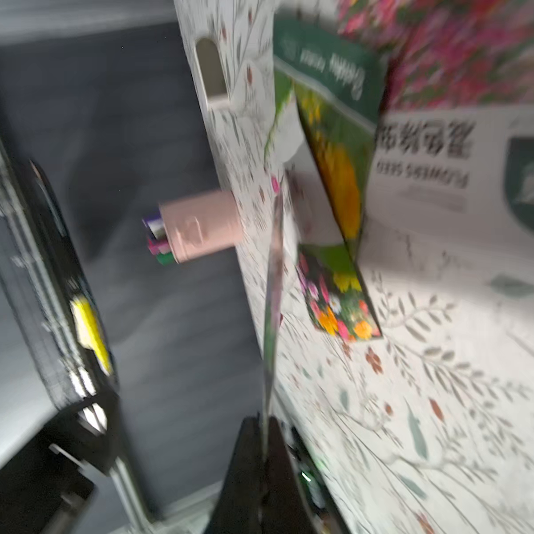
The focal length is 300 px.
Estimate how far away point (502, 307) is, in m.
0.09
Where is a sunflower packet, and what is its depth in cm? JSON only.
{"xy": [329, 74], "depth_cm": 14.3}
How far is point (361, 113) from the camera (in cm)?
12.9
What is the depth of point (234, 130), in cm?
35.2
